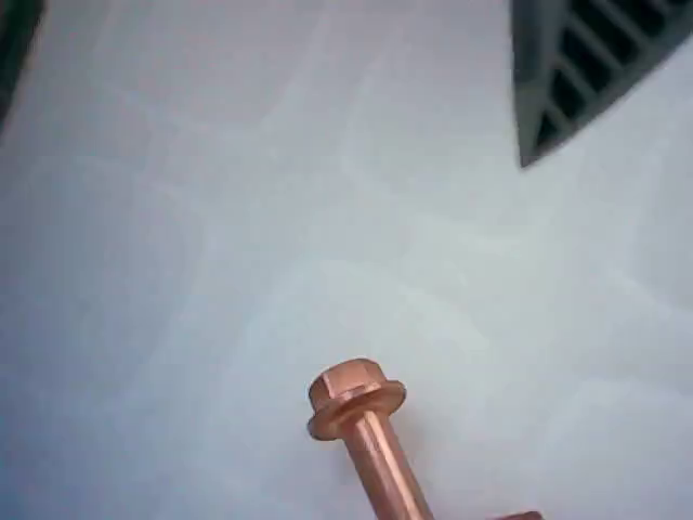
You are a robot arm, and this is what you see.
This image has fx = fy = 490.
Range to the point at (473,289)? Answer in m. Looks like 0.241 m.
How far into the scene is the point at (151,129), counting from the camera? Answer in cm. The camera is 21.9 cm from the point at (151,129).
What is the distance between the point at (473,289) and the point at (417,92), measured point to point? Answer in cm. It comes to 9.7 cm.
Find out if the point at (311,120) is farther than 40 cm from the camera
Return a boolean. False
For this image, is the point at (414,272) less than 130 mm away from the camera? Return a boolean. False
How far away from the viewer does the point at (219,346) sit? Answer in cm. 24.3 cm, roughly.
